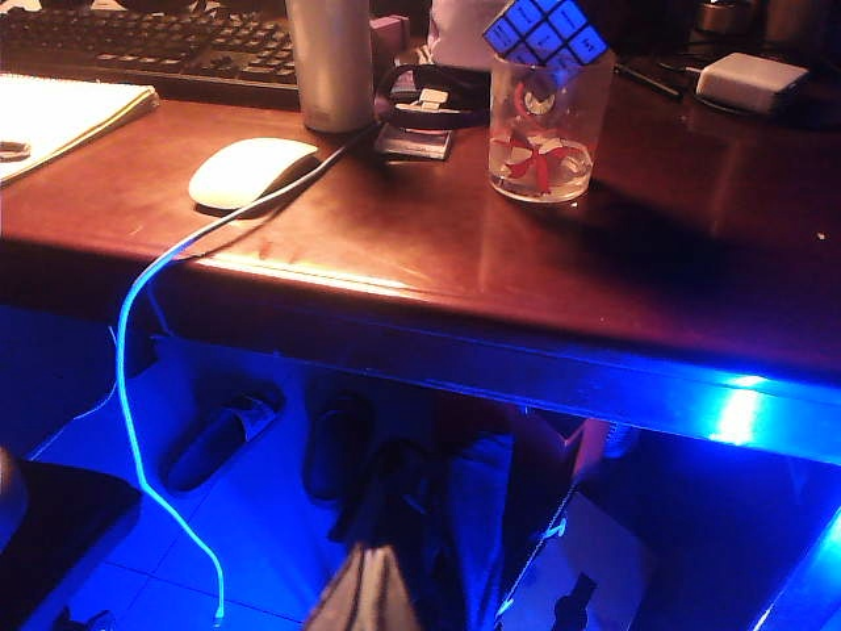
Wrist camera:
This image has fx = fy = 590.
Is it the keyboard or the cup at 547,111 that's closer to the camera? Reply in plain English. Between the keyboard and the cup at 547,111, the lens is nearest to the cup.
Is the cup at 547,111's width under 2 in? no
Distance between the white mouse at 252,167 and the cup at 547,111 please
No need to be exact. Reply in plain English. Straight-line distance, the white mouse at 252,167 to the cup at 547,111: 8 in.
